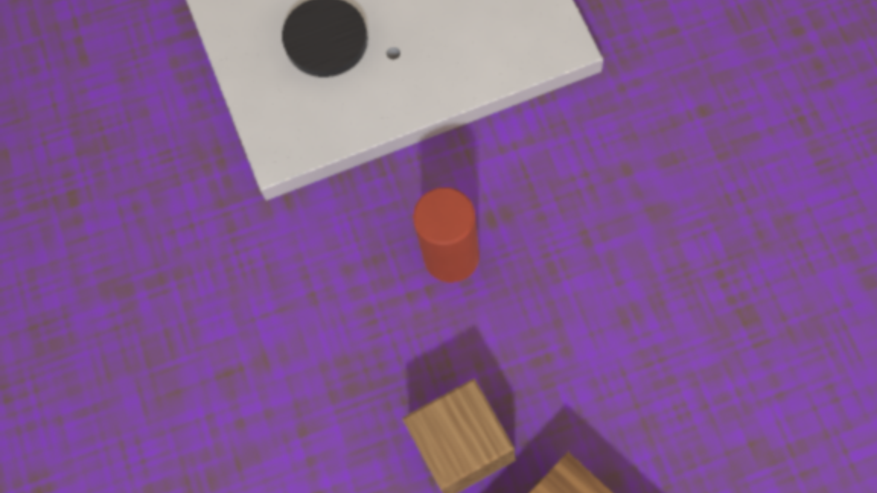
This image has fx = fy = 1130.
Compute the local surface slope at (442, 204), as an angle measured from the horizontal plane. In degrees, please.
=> 0
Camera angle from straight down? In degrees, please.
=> 20
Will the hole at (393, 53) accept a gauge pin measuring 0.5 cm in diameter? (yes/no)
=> yes
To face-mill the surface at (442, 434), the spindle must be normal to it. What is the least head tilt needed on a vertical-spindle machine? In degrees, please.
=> 0
